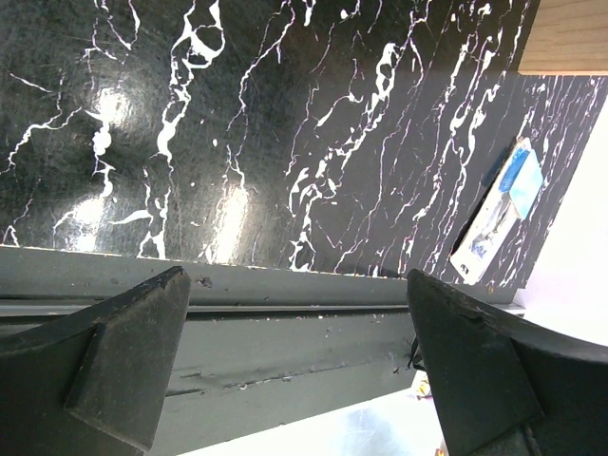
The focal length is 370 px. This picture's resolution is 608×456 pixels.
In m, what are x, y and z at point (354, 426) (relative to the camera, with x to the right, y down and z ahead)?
(0.062, 0.243, 0.459)

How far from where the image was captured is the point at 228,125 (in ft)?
0.776

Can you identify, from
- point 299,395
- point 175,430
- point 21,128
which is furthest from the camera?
point 299,395

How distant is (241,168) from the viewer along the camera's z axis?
0.827 ft

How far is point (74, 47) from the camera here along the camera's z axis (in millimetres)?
176

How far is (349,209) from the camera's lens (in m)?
0.331

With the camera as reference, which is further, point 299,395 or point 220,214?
point 299,395

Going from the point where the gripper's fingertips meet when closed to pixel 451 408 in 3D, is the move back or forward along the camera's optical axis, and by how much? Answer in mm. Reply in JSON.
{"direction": "back", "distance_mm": 41}

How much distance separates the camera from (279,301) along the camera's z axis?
33.4cm

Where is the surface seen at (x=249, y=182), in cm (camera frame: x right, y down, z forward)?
(-3.9, -3.4, 25.9)

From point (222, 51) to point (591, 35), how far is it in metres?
0.395

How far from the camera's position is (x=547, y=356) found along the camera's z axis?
0.068 m

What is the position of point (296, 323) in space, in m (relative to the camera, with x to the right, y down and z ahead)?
(-0.008, 0.084, 0.337)

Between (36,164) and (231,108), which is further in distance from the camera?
(231,108)

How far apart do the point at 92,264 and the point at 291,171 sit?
14.7 cm

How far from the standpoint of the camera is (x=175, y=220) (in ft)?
0.770

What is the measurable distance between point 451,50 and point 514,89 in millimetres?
149

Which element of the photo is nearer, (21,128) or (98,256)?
(21,128)

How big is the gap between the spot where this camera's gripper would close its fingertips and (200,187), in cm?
12.1

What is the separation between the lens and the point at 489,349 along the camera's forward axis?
0.288 ft

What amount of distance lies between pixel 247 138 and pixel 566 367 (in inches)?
8.66

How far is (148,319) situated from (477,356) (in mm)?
91

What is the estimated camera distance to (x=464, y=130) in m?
0.404

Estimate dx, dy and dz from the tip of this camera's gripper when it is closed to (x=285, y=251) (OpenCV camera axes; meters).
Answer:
(-0.014, -0.003, 0.152)

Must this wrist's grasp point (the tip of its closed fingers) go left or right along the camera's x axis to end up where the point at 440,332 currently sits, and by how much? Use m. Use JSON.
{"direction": "right", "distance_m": 0.045}

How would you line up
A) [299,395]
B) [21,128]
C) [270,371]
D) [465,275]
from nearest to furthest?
1. [21,128]
2. [270,371]
3. [299,395]
4. [465,275]

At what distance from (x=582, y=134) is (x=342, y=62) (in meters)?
0.586
